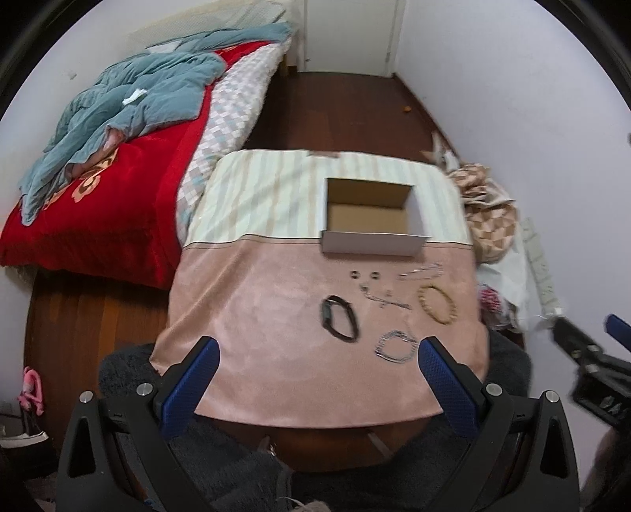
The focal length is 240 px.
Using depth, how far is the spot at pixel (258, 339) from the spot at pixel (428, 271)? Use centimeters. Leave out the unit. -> 32.4
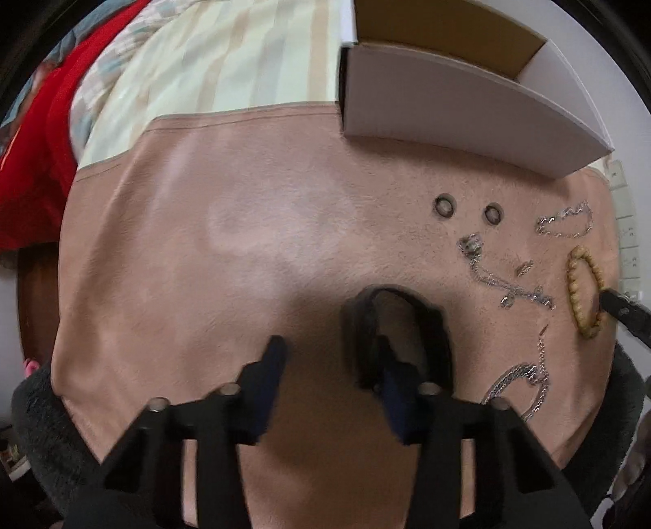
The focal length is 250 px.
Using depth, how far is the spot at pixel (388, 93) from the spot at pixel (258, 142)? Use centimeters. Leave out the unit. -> 7.5
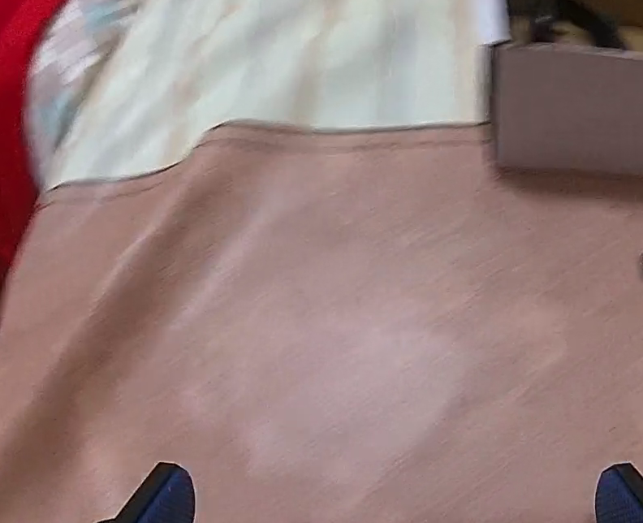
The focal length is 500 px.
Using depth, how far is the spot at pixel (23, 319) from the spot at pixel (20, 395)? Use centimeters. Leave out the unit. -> 4.2
